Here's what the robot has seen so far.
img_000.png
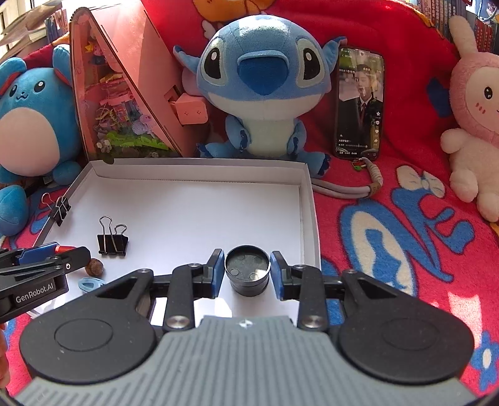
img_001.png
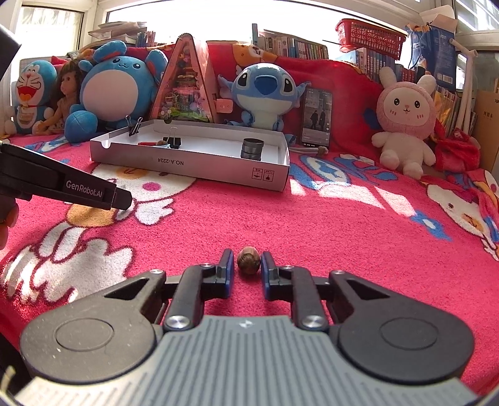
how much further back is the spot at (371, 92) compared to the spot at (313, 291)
It's 0.436 metres farther away.
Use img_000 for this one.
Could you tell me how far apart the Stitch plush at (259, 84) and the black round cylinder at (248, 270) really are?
The distance is about 0.162 metres.
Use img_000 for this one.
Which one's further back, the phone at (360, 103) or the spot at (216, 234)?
I'd go with the phone at (360, 103).
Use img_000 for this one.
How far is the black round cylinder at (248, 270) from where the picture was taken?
The camera is 0.152 metres from the black round cylinder at (248, 270).
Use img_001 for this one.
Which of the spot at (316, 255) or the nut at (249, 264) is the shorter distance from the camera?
The nut at (249, 264) is nearer.
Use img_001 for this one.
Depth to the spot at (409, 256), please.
The spot at (409, 256) sits about 0.190 metres away.
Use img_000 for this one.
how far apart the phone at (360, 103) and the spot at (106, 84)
Best guess: 0.336 metres.
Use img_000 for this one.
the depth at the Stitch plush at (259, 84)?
That's 0.198 metres.
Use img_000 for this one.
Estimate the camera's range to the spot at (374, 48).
It's 0.238 metres away.
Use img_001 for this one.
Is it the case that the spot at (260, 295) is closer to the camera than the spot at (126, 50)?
yes
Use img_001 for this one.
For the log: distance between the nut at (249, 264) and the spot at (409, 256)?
Approximately 0.168 metres.
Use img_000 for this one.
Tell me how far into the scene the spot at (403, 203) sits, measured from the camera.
0.245 metres from the camera.
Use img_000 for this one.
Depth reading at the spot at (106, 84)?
Close to 0.225 metres.
